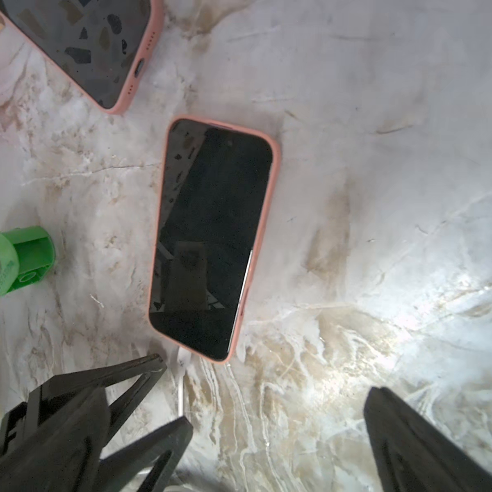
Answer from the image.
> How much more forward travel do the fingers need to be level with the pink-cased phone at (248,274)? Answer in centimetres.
8.8 cm
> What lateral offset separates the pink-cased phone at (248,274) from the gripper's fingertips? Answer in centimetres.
right by 0.5 cm
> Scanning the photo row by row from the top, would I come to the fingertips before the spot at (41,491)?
yes
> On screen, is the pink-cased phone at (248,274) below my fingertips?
no
